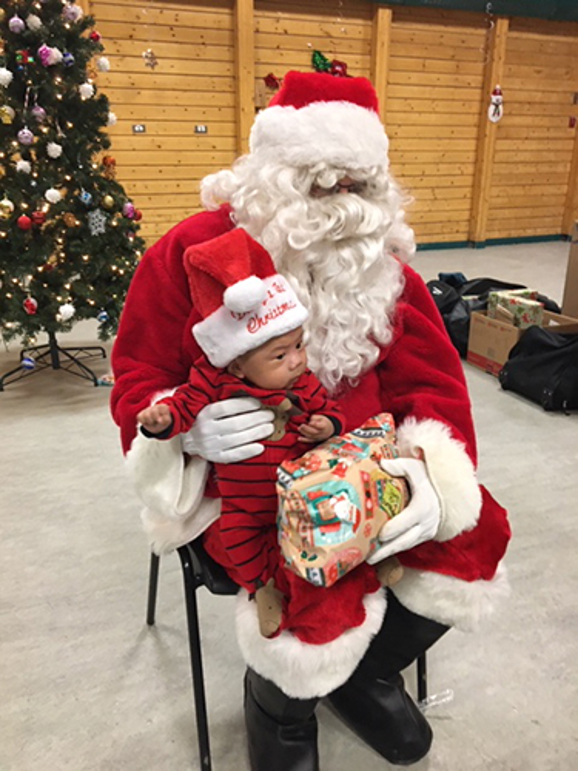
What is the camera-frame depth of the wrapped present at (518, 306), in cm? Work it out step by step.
Opposite edges: (486, 310), (544, 309)
Actual size across the line of sight ≈ 33.6 cm
Apparent size = √((544 − 486)² + (310 − 309)²) = 58 px
Focal length ≈ 600 px
Depth = focal length × actual size / apparent size = 600 × 33.6 / 58 = 347.6 cm
